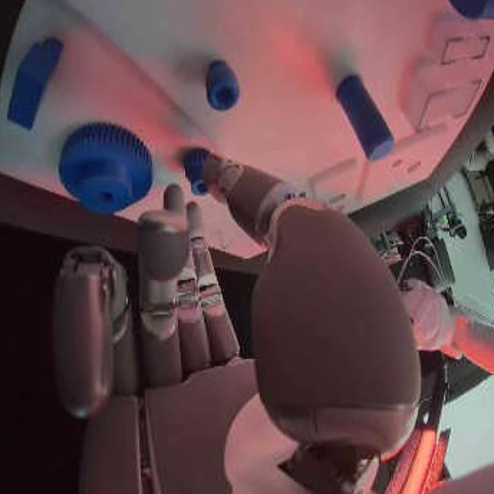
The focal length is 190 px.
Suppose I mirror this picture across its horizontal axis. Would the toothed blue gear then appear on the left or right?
left

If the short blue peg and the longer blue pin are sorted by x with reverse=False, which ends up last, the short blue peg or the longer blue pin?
the longer blue pin

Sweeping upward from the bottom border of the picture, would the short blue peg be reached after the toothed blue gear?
yes

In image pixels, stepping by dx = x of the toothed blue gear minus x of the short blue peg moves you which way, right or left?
left

